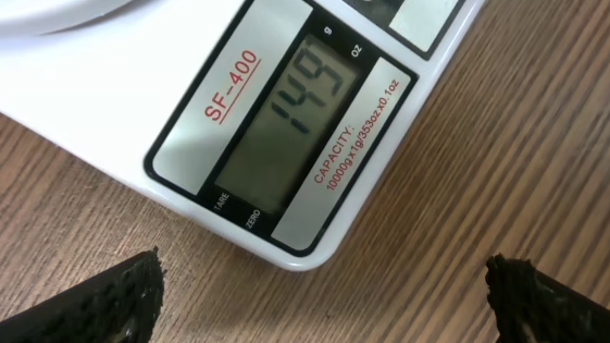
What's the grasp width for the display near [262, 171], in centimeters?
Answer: 2.0 centimeters, roughly.
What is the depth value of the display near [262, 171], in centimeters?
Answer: The depth is 10.4 centimeters.
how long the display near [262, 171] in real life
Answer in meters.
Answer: Probably 0.051 meters.
